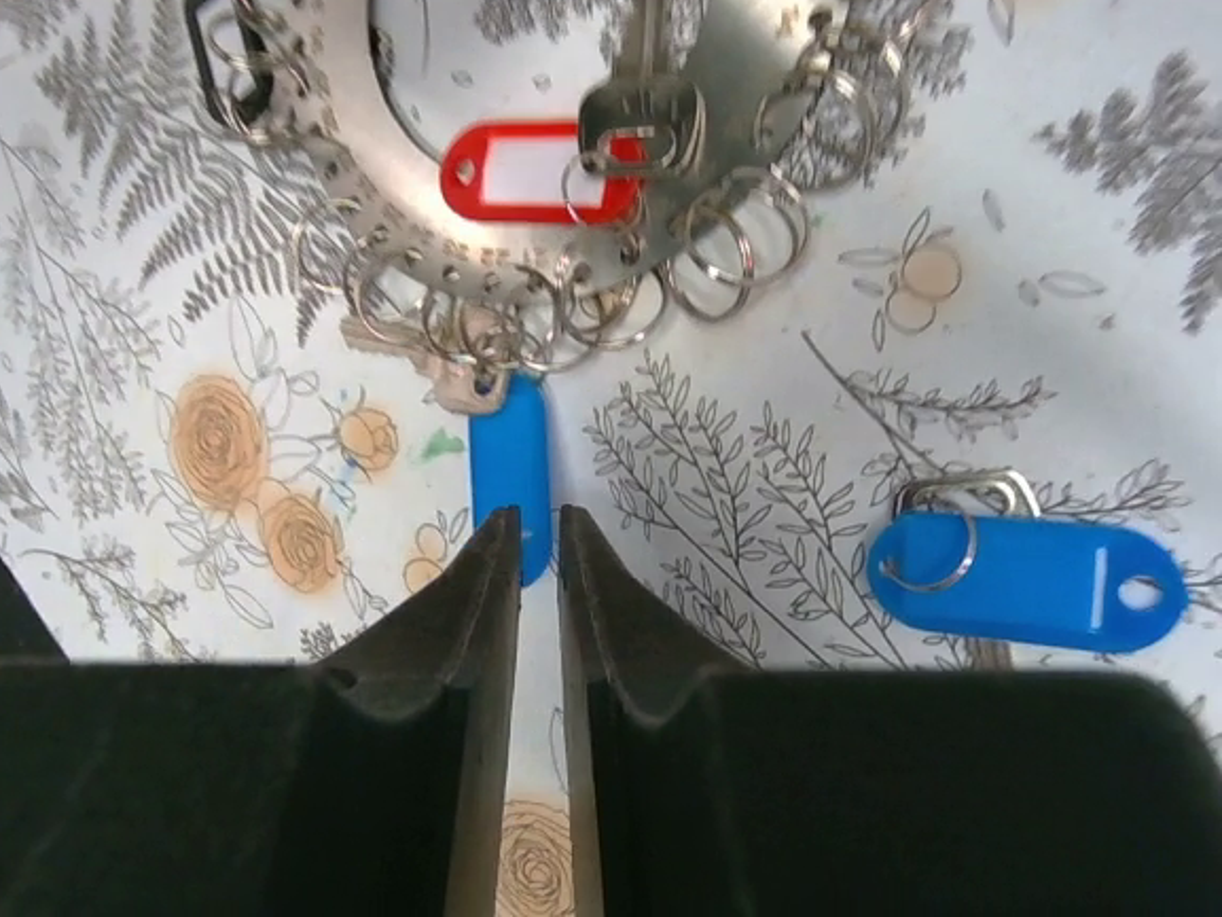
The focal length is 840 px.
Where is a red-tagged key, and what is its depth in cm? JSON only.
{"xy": [505, 170], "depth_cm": 18.9}
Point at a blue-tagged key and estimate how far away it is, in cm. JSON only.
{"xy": [1017, 579], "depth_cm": 14.3}
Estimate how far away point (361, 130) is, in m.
0.207
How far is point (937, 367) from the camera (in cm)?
15.1
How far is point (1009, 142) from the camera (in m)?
0.142
